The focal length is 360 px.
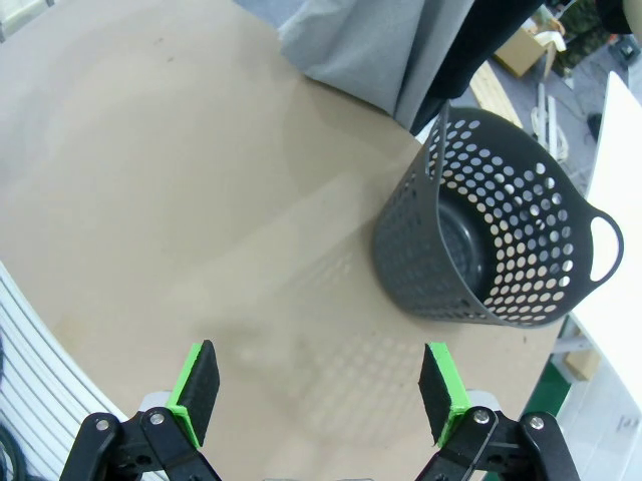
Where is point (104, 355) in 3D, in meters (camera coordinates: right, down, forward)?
(-0.263, 0.128, 0.373)

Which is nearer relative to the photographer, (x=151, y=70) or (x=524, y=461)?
(x=524, y=461)

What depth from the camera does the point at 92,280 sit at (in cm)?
39.1

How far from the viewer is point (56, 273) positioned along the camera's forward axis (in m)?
0.38

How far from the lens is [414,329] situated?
1.582ft

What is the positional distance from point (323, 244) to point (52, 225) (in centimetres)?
37.3

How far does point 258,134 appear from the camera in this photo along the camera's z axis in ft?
1.64

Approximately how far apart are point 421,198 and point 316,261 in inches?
7.43

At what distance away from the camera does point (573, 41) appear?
1.82 meters

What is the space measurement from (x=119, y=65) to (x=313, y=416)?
23.72 inches

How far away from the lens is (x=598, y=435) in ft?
3.77

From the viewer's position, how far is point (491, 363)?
1.644 feet

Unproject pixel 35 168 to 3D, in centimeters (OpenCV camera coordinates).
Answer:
(-41.6, -11.8, 40.0)

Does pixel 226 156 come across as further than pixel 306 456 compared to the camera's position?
Yes

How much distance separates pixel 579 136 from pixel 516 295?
236.5cm

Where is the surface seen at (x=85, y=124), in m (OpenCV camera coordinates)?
(-0.351, -0.186, 0.437)

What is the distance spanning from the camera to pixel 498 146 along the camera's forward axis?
15.38 inches

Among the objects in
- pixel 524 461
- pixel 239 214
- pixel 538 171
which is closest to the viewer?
pixel 524 461

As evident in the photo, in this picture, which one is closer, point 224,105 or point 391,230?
point 391,230

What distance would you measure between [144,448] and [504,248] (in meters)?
0.51

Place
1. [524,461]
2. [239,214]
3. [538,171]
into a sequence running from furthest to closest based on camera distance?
[239,214] > [538,171] > [524,461]

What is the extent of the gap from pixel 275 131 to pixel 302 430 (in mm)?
409

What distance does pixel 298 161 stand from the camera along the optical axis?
0.50 metres
